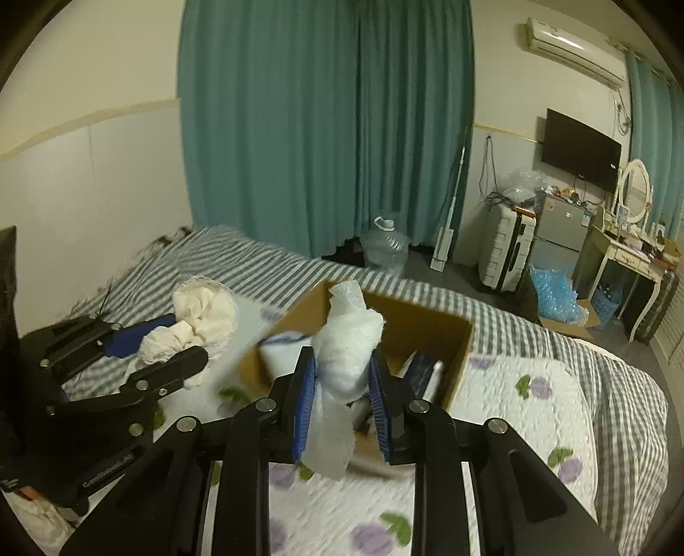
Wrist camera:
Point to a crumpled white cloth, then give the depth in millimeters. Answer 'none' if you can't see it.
(346, 342), 108 mm

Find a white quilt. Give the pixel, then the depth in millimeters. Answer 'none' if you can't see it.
(526, 411), 284 mm

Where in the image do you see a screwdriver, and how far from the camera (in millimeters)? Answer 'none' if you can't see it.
none

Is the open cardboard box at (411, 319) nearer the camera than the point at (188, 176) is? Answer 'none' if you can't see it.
yes

